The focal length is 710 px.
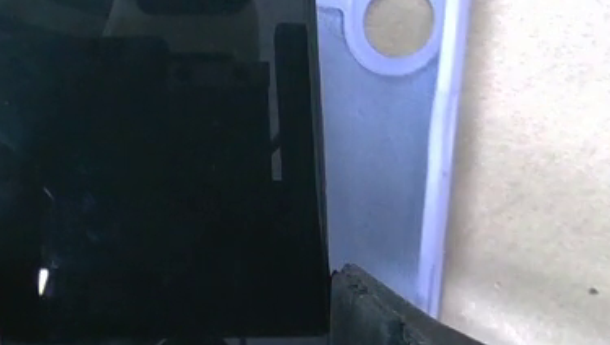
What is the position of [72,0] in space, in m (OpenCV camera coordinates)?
(-0.041, -0.031, 0.122)

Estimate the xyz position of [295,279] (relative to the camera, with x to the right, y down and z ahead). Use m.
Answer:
(-0.002, 0.022, 0.144)

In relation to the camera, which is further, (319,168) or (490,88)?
(490,88)

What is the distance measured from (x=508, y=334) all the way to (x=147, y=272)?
0.091 metres

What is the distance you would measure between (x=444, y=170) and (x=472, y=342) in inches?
2.94

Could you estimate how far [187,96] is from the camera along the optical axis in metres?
0.130

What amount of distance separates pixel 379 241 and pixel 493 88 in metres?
0.046

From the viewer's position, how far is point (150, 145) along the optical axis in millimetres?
132

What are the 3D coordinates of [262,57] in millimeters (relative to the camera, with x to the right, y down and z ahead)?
(-8, -21, 131)

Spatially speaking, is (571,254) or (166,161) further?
(571,254)

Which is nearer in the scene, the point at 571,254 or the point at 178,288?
the point at 178,288

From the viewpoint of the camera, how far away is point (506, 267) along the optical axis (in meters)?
0.177

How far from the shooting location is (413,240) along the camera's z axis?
0.183 meters

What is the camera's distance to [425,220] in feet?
0.590

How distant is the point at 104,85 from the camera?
0.127m

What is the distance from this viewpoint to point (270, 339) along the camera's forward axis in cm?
14.7

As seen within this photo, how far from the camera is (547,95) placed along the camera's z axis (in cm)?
16.6

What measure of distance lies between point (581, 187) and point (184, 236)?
8.8cm

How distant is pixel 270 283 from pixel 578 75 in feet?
0.259

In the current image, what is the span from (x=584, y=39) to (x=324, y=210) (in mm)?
67

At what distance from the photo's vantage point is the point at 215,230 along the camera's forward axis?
0.139 meters
